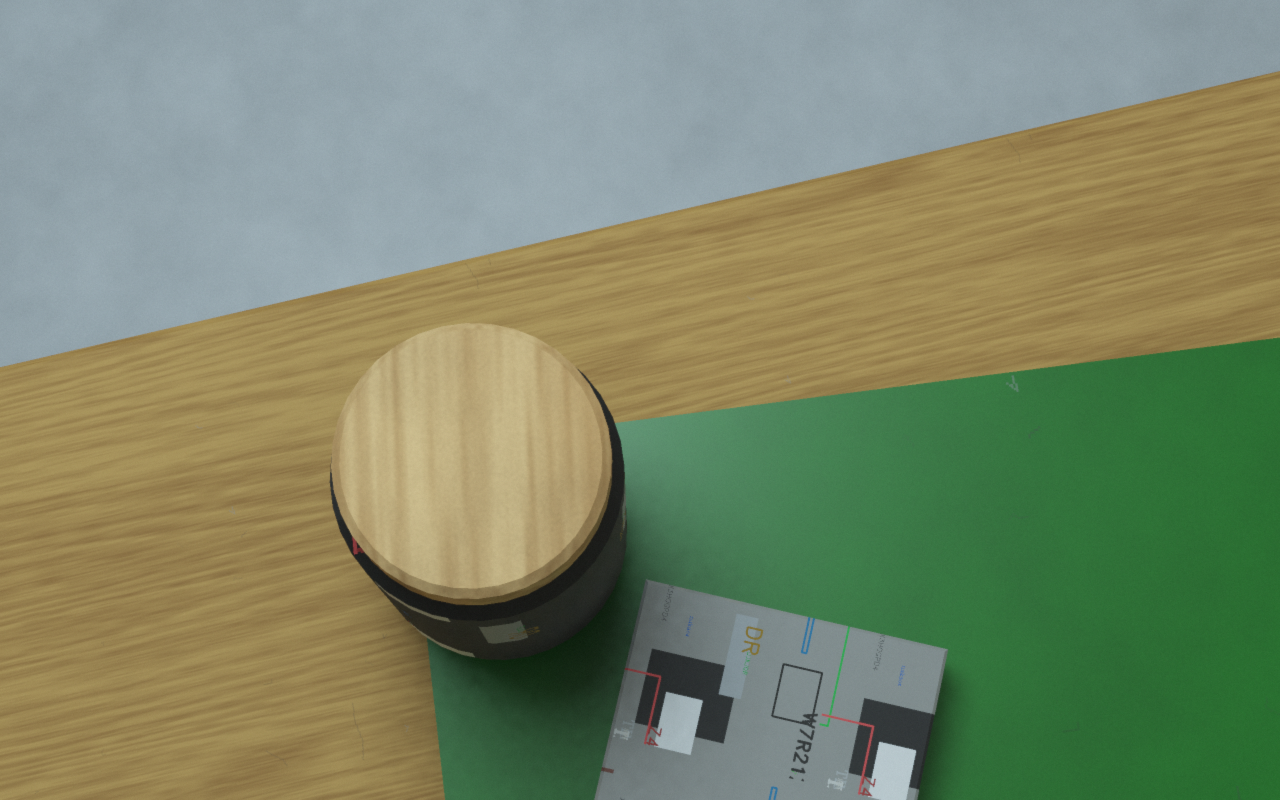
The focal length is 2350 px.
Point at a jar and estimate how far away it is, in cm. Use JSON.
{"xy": [482, 489], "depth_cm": 50.6}
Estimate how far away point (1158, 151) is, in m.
0.642
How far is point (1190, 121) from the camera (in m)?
0.644
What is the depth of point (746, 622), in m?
0.592
